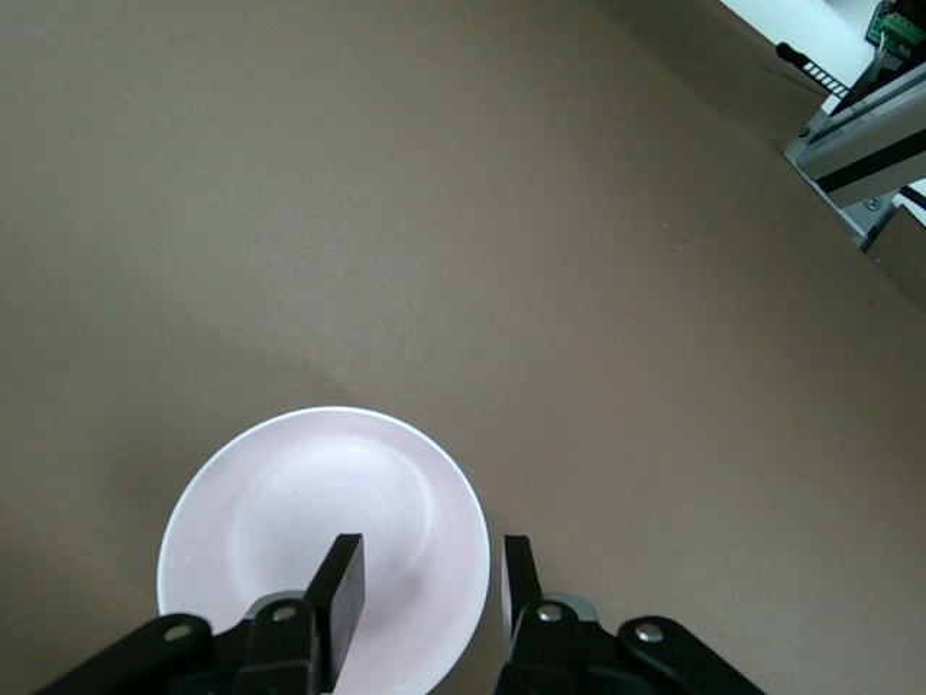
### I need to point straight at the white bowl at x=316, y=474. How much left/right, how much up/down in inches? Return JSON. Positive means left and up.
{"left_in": 2.2, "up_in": 0.1}

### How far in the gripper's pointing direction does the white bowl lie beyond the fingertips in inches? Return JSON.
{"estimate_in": 3.1}

